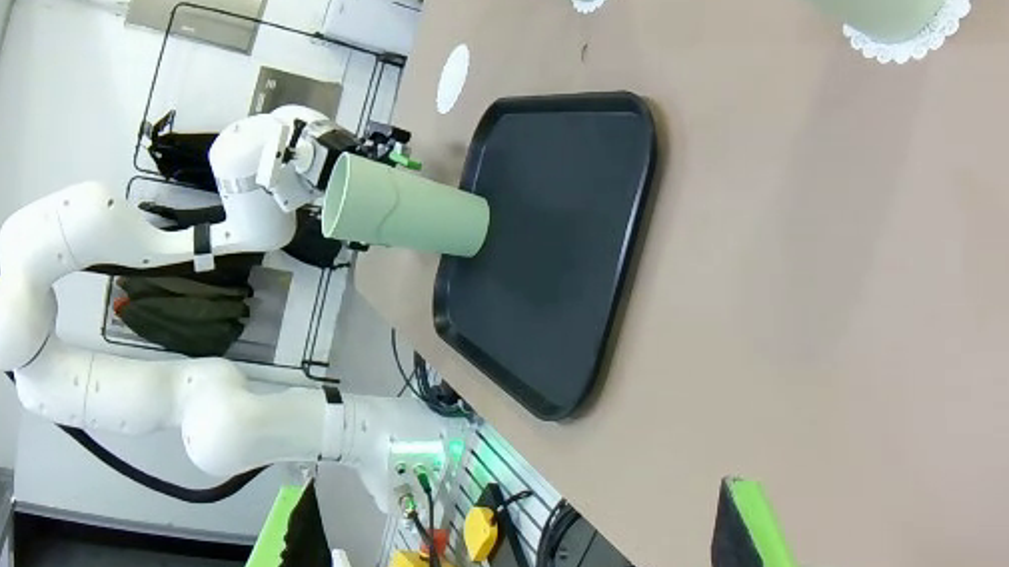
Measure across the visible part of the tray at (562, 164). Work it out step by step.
True size ~ 26.6 cm
Opposite edges: (505, 388), (579, 94)
Size in pixels = sqrt((579 - 505)**2 + (388 - 94)**2) = 303 px
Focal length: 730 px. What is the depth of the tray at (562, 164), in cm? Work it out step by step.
Depth = focal length * true size / size in pixels = 730 * 26.6 / 303 = 64.1 cm
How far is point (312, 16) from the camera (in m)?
4.091
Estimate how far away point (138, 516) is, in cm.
420.8
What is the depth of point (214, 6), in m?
3.855
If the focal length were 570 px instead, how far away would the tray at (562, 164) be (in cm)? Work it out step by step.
Depth = focal length * true size / size in pixels = 570 * 26.6 / 303 = 50.0 cm
